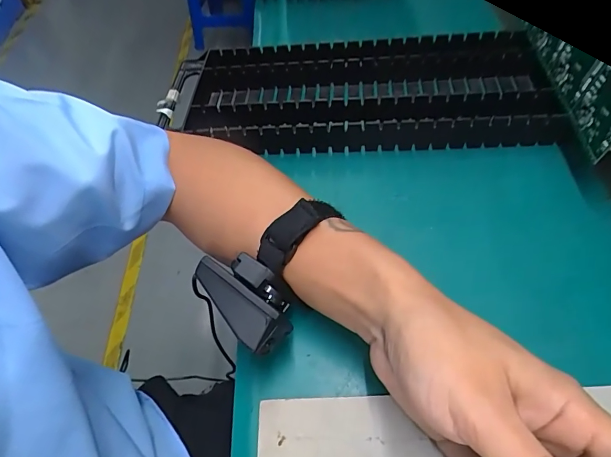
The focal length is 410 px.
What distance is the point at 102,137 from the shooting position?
0.894 feet

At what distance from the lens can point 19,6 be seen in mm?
1856

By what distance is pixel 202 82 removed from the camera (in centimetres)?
46.0

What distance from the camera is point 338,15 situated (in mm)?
530

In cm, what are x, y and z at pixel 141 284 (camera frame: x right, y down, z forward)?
(-47.1, 16.1, 117.6)

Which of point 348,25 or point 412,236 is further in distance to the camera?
point 348,25

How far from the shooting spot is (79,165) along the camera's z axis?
25.3 cm

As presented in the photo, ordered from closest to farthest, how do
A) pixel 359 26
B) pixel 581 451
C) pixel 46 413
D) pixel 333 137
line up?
pixel 581 451, pixel 46 413, pixel 333 137, pixel 359 26

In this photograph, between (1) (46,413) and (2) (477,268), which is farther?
(2) (477,268)

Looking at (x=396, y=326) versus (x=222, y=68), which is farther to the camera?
(x=222, y=68)

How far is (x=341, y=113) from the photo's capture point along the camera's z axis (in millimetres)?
395

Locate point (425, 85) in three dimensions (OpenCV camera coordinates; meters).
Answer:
(0.129, -0.154, 0.439)

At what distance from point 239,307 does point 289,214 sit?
66 mm

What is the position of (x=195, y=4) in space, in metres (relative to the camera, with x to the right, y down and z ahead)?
(-0.441, -0.895, 1.629)

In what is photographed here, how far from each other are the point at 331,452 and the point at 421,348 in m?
0.106

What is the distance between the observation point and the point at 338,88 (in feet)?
1.470

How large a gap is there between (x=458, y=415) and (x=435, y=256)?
0.577 ft

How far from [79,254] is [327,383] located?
201 mm

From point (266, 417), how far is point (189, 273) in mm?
934

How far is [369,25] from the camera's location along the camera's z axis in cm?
56.4

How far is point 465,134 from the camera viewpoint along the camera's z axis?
371mm

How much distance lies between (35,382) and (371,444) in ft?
0.682

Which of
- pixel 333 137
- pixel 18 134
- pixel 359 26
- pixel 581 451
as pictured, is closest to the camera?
pixel 581 451
